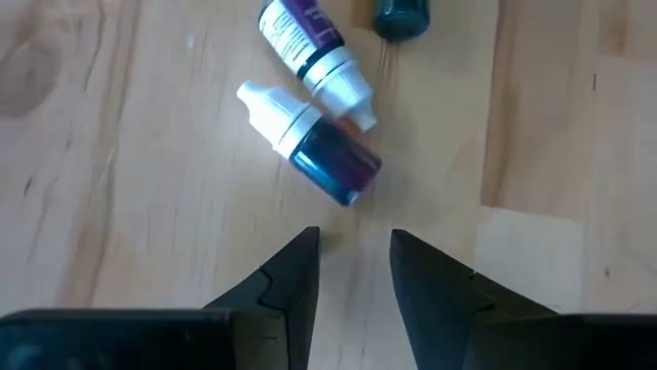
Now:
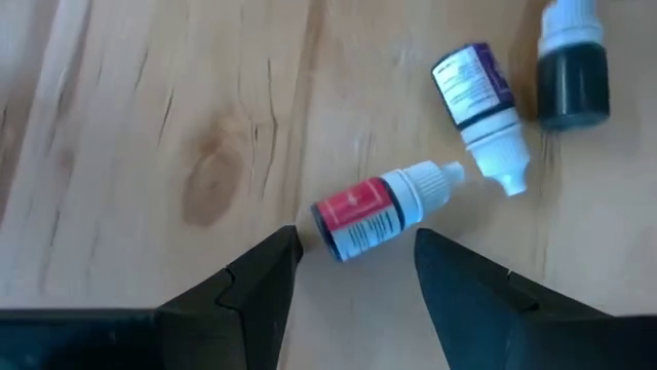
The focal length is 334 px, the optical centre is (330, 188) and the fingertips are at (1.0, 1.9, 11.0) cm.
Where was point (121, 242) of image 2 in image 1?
out of view
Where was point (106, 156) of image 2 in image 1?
out of view
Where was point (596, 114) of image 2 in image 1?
[419, 18]
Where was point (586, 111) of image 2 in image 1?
[412, 10]
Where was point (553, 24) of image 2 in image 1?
out of view
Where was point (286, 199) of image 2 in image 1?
[113, 90]
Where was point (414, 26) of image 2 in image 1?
out of view
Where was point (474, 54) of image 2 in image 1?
out of view
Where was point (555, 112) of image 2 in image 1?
[384, 9]
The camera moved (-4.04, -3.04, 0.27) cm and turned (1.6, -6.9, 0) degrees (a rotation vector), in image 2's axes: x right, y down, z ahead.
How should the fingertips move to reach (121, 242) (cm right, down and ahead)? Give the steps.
In image 1: out of view, so can't triangulate
Depth by eye: about 10.5 cm
Right of the camera = (x - centre x) * depth / focal length = (121 - 330) * 10.5 / 334 = -6.6 cm
Down from the camera = (y - centre y) * depth / focal length = (242 - 188) * 10.5 / 334 = 1.7 cm
Offset = (right, down, depth) - fingertips = (-6.6, 1.7, 10.5) - (1.0, 1.9, 11.0) = (-7.6, -0.2, -0.5) cm
Between the fingers? no
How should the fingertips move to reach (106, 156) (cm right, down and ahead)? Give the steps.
In image 1: out of view, so can't triangulate
Depth by eye: about 10.8 cm
Right of the camera: about -7.4 cm
Down from the camera: about -1.0 cm
Offset = (right, down, depth) - fingertips = (-7.4, -1.0, 10.8) - (1.0, 1.9, 11.0) = (-8.4, -2.9, -0.2) cm
Between the fingers? no
